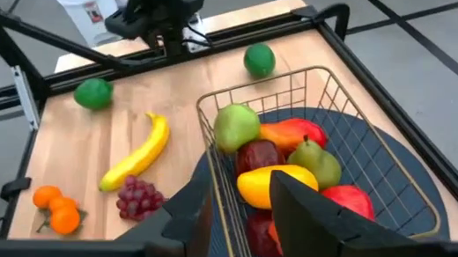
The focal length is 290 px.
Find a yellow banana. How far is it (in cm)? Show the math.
Location: (136, 163)
Edge pixels: (114, 189), (164, 117)
Size in pixels = sqrt((164 - 114)**2 + (189 - 117)**2) = 88 px
Physical size ~ 16.9 cm
Depth = focal length * physical size / size in pixels = 290 * 16.9 / 88 = 55.7 cm
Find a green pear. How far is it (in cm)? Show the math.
Location: (238, 122)
Edge pixels: (215, 136), (258, 115)
Size in pixels = sqrt((258 - 215)**2 + (136 - 115)**2) = 48 px
Physical size ~ 7.6 cm
Depth = focal length * physical size / size in pixels = 290 * 7.6 / 48 = 45.9 cm
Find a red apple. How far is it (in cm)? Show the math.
Location: (259, 154)
Edge pixels: (236, 160), (279, 149)
Size in pixels = sqrt((279 - 236)**2 + (160 - 149)**2) = 44 px
Physical size ~ 6.8 cm
Depth = focal length * physical size / size in pixels = 290 * 6.8 / 44 = 44.8 cm
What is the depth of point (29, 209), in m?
0.529
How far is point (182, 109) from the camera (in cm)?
62.5
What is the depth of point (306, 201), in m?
0.077
